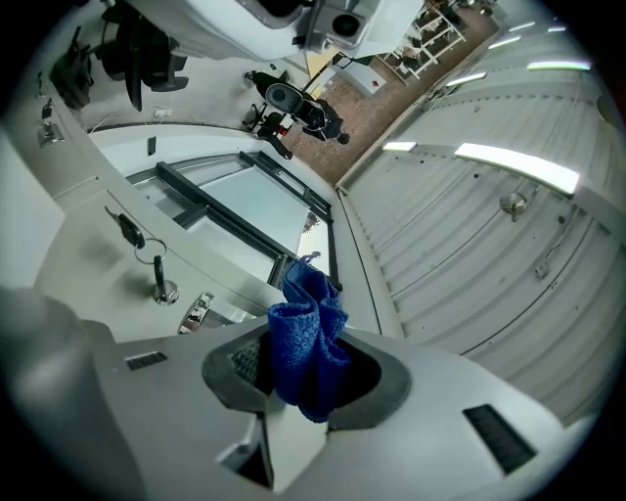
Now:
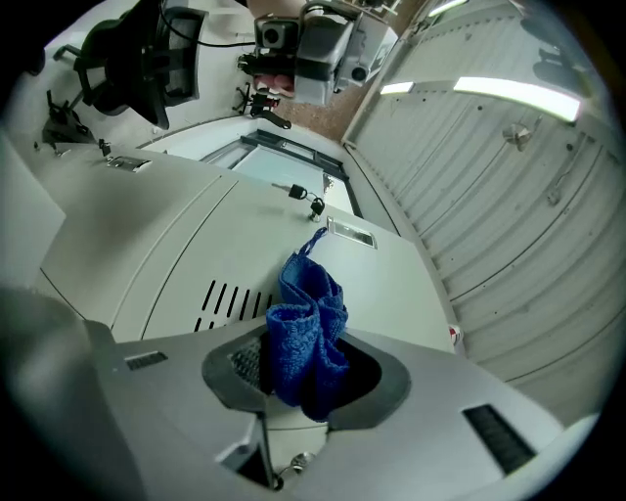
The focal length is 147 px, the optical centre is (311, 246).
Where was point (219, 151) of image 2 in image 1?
[214, 157]
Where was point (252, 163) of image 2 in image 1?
[242, 180]
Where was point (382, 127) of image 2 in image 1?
[376, 181]
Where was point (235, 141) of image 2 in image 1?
[233, 154]
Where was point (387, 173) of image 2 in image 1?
[371, 225]
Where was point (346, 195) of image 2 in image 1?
[326, 237]
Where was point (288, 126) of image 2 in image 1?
[288, 157]
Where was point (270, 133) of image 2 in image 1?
[270, 158]
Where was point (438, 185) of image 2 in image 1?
[420, 246]
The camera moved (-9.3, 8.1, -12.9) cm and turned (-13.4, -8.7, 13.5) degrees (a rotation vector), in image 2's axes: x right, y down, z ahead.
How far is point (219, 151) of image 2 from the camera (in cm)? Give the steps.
In image 1: (214, 157)
Lens distortion: too large to triangulate
Estimated depth: about 168.5 cm
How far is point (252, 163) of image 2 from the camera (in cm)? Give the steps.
In image 1: (242, 180)
Lens distortion: too large to triangulate
Estimated depth: about 184.7 cm
